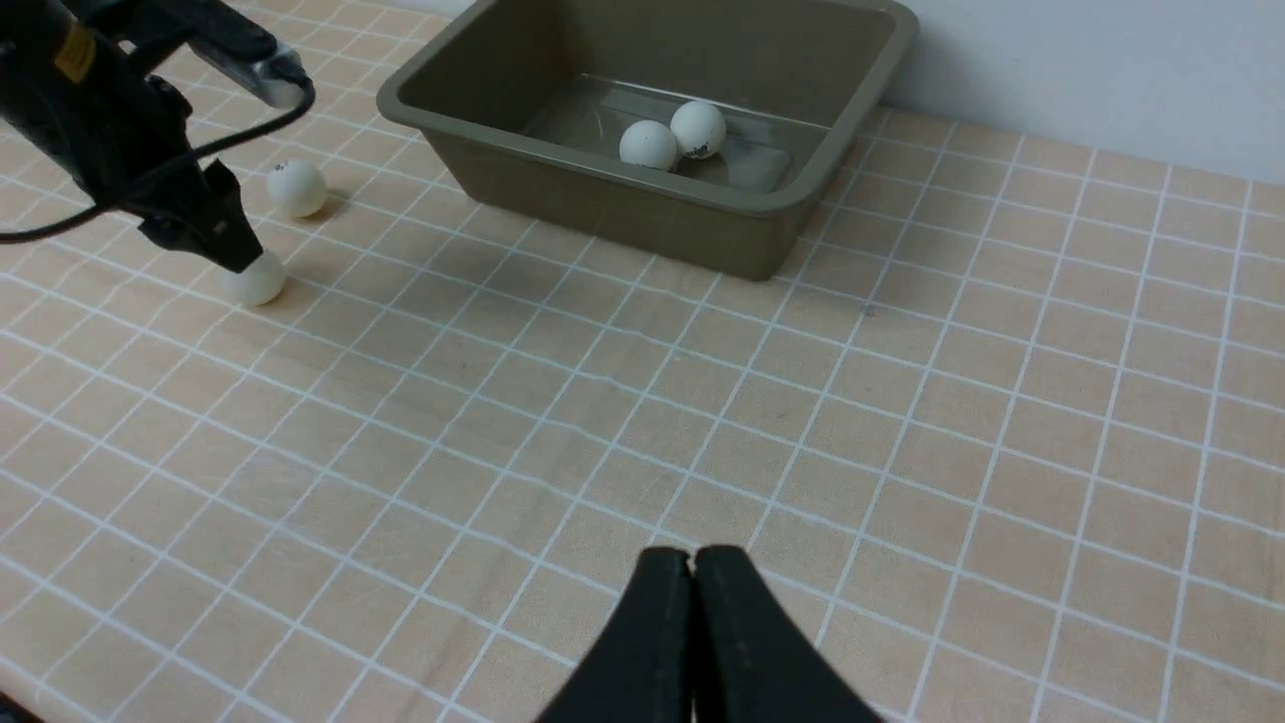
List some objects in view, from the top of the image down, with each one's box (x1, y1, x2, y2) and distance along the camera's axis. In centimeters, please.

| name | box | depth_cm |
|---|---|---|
| olive green bin | [377, 0, 918, 280] | 70.7 |
| white ball | [671, 100, 727, 160] | 63.6 |
| white ball | [619, 120, 678, 171] | 61.9 |
| white ball | [267, 160, 328, 218] | 63.8 |

